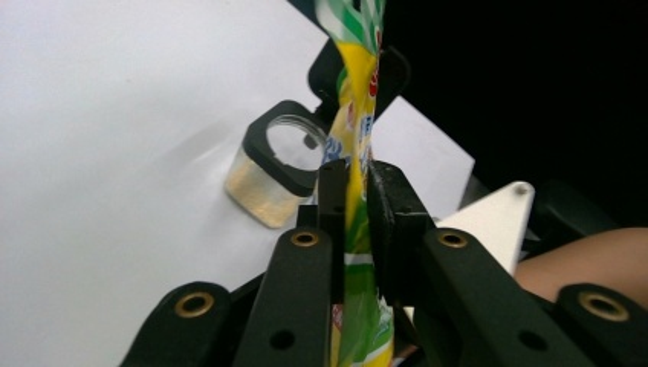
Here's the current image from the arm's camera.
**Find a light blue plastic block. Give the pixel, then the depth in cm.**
Not in the image

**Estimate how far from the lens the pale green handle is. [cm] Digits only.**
Can't see any pale green handle

**Pixel (450, 201) farther than pixel (83, 104) by in cm? Digits only.**
16.8

**Where in the image can you see a jar?**
(268, 179)

